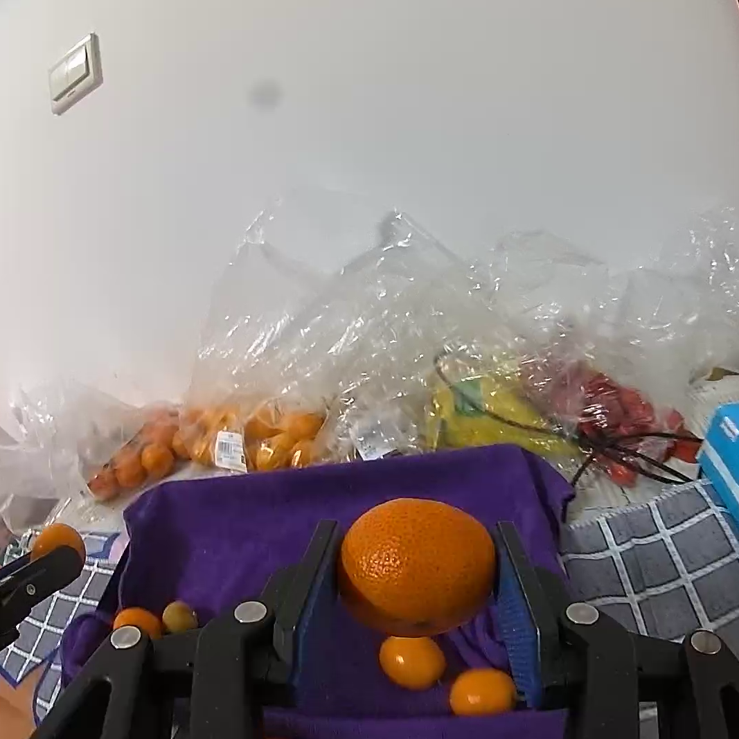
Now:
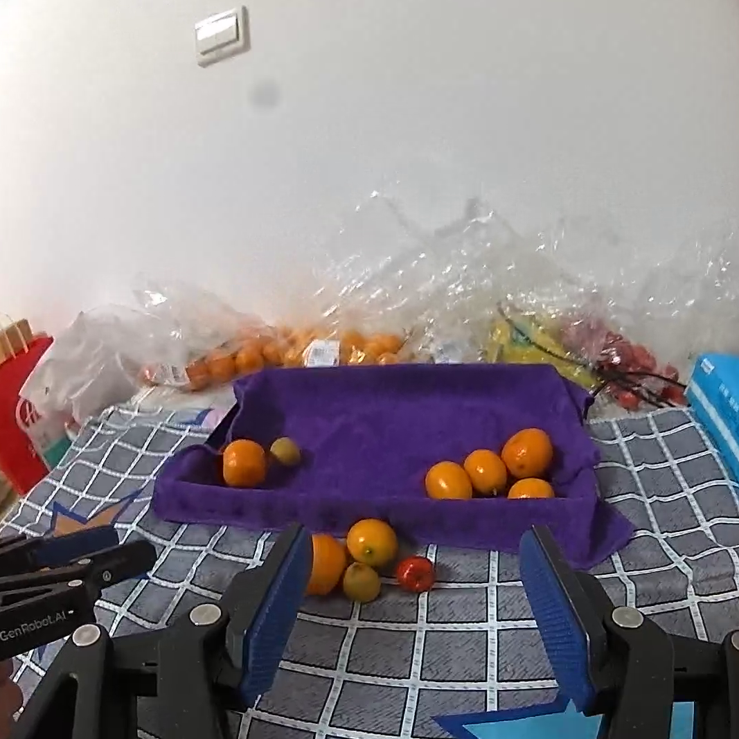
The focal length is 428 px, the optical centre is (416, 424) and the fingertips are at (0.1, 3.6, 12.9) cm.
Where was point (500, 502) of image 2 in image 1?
[437, 721]
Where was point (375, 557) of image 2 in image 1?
out of view
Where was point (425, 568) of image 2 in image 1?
out of view
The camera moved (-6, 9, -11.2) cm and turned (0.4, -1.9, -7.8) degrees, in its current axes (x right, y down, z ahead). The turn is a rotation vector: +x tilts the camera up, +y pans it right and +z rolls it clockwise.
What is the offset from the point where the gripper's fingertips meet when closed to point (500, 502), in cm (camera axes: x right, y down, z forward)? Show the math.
Same point in image 1: (437, 721)
Lens distortion: too large to triangulate
Depth ≈ 27.3 cm
Right of the camera ≈ 5.5 cm
Down from the camera ≈ 5.1 cm
Offset = (right, down, depth) - fingertips = (5.5, 5.1, 27.3) - (0.1, 3.6, 12.9) = (5.4, 1.5, 14.4) cm
Between the fingers? no
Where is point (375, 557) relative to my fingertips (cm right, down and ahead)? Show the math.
Same point in image 1: out of view, so can't triangulate
Depth ≈ 26.2 cm
Right of the camera ≈ -2.6 cm
Down from the camera ≈ 8.5 cm
Offset = (right, down, depth) - fingertips = (-2.6, 8.5, 26.2) - (0.1, 3.6, 12.9) = (-2.7, 4.9, 13.3) cm
Between the fingers? no
